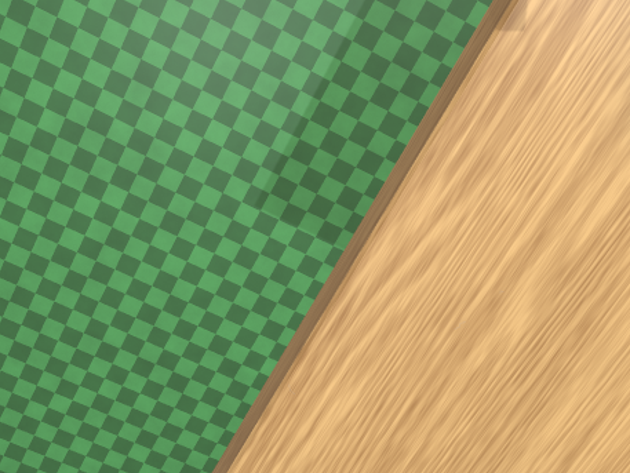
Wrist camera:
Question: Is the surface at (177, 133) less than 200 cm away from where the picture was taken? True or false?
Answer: True

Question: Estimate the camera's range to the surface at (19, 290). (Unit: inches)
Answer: 46.0 in

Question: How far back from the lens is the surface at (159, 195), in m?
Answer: 1.125 m

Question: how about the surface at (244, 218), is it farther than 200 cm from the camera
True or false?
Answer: False

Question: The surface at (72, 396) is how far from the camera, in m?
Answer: 1.240 m

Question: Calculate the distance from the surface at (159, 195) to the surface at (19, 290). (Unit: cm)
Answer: 25.9 cm

